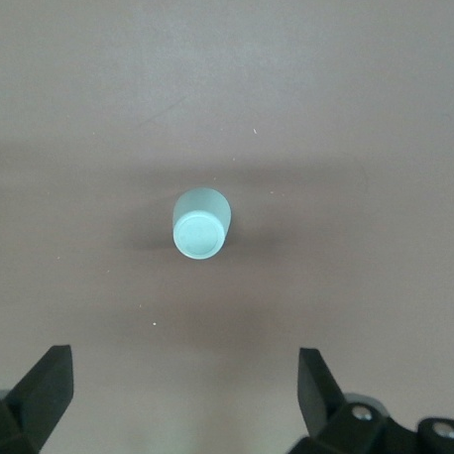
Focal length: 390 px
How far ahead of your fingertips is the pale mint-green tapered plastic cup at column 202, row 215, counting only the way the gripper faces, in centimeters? 25.2 cm
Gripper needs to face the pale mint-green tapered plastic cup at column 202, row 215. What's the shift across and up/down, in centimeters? 0.0 cm to the right, 3.3 cm up
